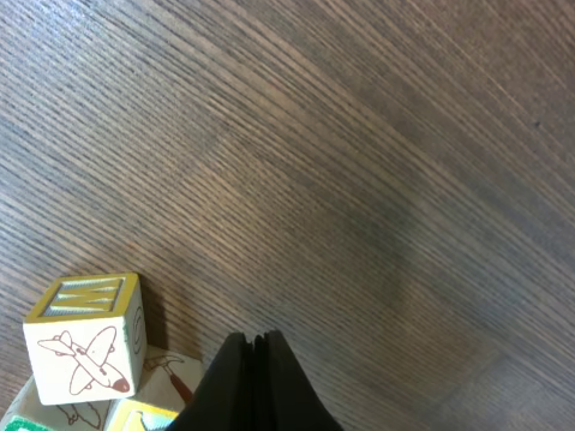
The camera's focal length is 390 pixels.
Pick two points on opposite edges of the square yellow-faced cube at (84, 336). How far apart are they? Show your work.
Physical span ≈ 4.1 cm
Endpoints: (79, 277), (91, 400)
Span in the image = √((91 - 79)² + (400 - 277)²) = 124 px
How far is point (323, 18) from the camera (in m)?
0.126
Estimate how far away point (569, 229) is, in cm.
16.5
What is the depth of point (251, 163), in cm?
13.8
